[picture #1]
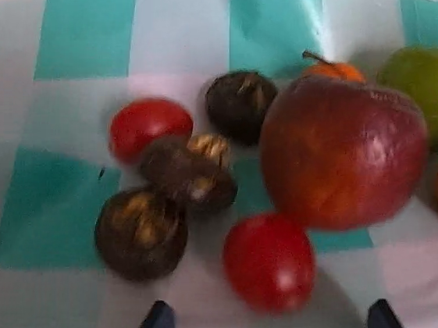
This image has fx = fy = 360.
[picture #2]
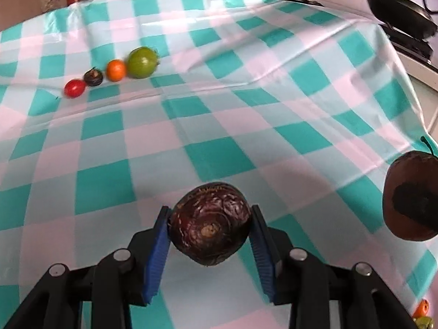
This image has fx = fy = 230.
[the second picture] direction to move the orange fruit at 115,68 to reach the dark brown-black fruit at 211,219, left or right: right
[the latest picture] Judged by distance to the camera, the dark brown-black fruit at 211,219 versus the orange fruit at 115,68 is closer.
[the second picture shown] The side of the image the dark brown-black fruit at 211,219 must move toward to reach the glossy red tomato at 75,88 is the left.
